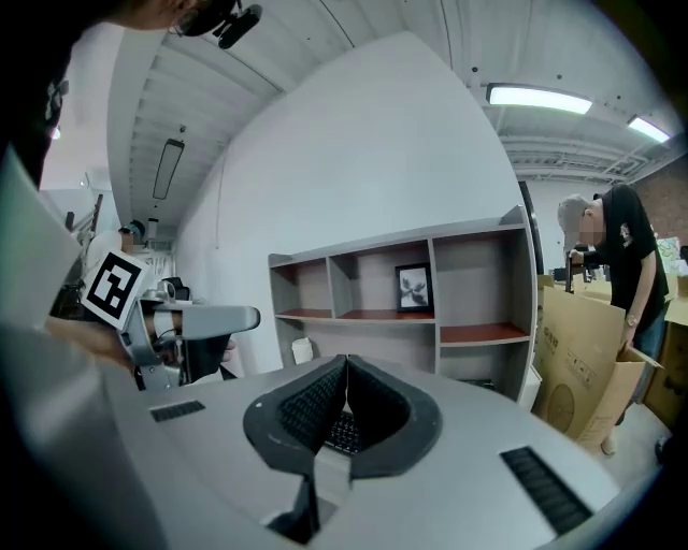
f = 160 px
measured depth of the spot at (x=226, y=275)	115.9 centimetres.
